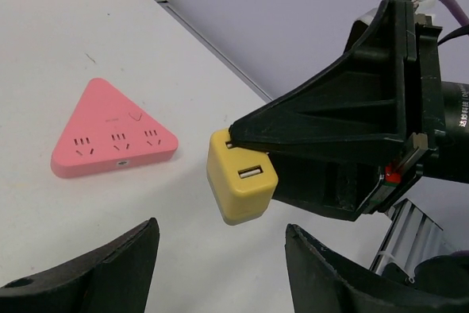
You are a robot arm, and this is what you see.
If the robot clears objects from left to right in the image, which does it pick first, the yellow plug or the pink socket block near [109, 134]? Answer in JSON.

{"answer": "the pink socket block"}

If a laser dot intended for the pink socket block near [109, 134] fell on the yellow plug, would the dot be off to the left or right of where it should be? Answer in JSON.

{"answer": "right"}

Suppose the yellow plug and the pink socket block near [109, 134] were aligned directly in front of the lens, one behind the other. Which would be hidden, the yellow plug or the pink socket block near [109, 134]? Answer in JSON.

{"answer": "the pink socket block"}

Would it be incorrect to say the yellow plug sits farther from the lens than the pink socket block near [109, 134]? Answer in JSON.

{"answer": "yes"}

